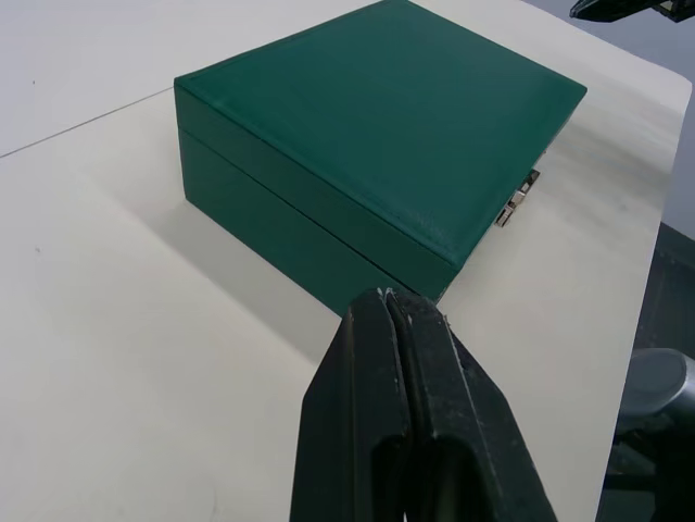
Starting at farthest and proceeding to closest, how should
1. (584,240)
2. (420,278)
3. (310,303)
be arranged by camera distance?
1. (584,240)
2. (310,303)
3. (420,278)

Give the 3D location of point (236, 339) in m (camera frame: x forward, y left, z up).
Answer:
(0.217, 0.056, -0.041)

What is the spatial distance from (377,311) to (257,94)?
0.166m

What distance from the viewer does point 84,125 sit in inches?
11.15

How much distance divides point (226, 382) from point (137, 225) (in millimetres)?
109

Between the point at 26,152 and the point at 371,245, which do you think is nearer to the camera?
the point at 371,245

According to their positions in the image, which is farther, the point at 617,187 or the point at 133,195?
the point at 617,187

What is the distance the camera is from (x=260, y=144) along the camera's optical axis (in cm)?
19.1

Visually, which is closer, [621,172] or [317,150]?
[317,150]

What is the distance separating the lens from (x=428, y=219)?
0.585 ft

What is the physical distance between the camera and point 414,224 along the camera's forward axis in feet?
0.571

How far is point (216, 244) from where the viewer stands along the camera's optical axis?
9.82 inches

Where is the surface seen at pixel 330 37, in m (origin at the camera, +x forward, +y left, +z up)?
(0.262, 0.010, 0.137)

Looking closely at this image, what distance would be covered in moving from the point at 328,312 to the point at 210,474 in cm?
9.7

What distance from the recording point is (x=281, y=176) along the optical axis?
19.6 cm

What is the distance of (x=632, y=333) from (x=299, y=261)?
0.231 meters

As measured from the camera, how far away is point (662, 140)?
0.471 m

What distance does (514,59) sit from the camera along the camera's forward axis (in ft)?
1.012

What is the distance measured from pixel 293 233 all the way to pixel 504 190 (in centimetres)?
10.5

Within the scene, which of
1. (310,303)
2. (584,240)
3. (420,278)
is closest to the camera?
(420,278)

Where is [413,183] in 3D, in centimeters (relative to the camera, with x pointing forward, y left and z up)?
(19.1, -3.0, 3.4)

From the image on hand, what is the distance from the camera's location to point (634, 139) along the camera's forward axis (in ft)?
1.501
